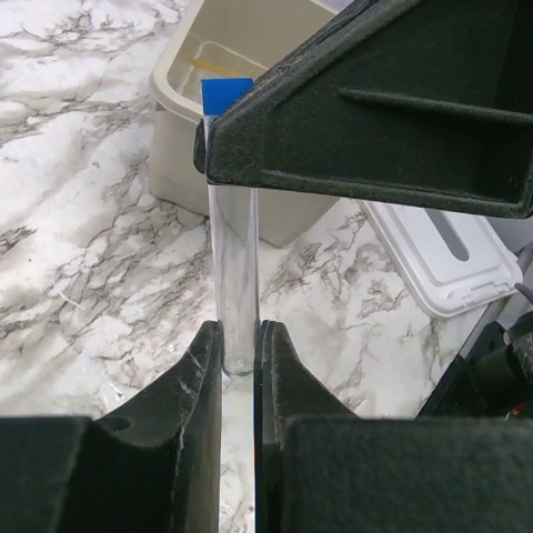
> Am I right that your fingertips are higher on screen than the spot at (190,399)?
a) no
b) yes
b) yes
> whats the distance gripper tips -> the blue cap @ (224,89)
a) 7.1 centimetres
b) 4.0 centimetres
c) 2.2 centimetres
a) 7.1 centimetres
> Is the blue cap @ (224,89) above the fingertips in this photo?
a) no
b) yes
b) yes
